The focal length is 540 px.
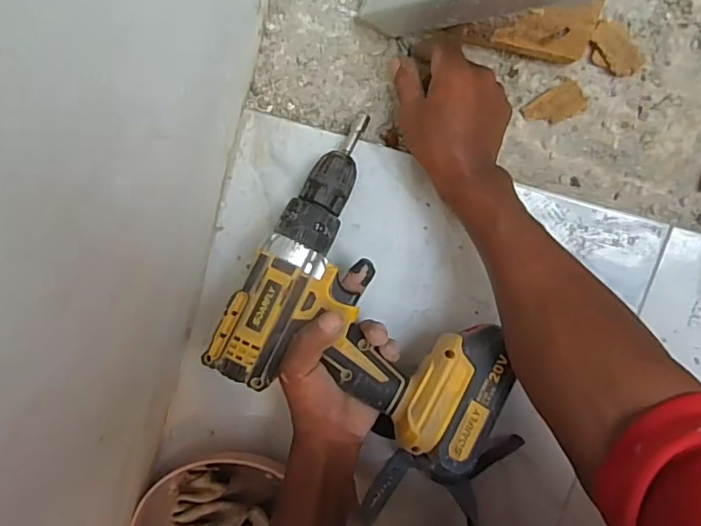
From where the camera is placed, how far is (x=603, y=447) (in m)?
0.291

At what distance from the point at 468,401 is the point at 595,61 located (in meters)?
0.299

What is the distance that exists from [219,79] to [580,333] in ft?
0.978

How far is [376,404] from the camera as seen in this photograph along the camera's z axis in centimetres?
41.2

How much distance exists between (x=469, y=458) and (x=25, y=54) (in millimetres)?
349

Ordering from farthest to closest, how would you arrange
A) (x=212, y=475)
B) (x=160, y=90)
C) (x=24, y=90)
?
(x=212, y=475)
(x=160, y=90)
(x=24, y=90)

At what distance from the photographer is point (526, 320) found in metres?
0.346

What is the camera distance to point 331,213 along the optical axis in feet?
1.397

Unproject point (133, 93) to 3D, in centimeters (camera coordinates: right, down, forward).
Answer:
(-11.0, -8.6, 27.4)

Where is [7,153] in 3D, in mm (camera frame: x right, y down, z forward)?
(-125, -40, 196)

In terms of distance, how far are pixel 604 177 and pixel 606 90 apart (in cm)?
7.3

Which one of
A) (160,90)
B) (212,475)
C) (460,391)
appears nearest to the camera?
(160,90)

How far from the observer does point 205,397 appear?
0.514 metres

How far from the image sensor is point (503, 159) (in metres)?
0.469

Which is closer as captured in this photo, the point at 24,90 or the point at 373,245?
the point at 24,90

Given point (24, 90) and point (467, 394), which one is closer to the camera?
point (24, 90)

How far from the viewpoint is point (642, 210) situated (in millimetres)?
471

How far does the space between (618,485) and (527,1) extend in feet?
0.846

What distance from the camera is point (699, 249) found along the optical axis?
0.454 m

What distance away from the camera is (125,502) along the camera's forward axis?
0.458m

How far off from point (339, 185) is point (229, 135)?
0.105 meters

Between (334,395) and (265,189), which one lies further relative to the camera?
(265,189)

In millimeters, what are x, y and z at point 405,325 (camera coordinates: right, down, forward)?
(50, 57, 485)
